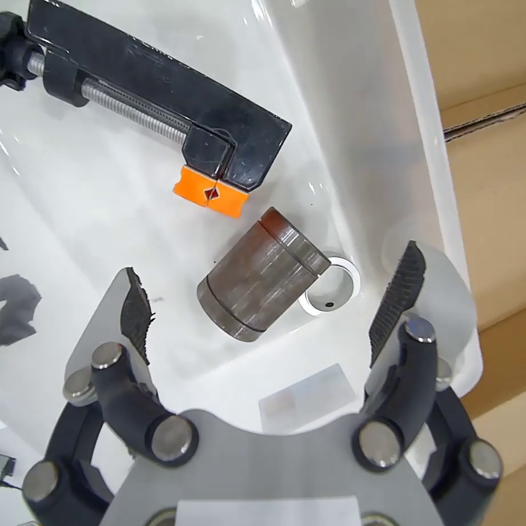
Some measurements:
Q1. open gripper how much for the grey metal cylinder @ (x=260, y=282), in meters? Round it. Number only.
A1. 0.05

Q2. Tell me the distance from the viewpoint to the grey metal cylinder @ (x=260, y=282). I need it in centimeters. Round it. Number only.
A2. 15

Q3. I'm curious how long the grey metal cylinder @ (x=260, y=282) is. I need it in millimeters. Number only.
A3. 70

